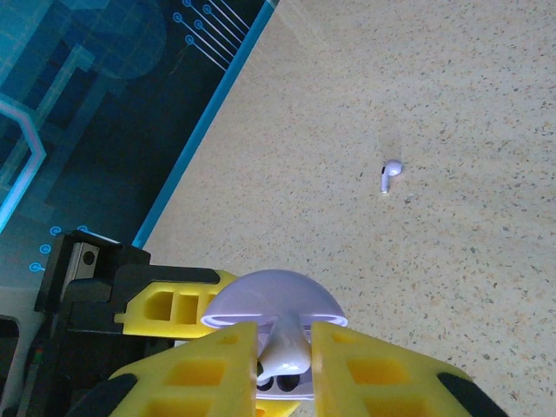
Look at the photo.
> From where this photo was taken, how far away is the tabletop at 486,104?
11.5 inches
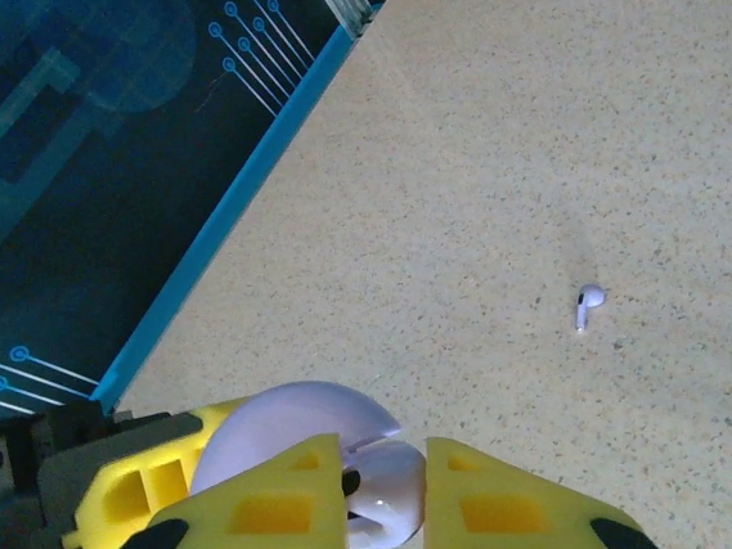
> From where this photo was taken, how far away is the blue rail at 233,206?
26.8 inches
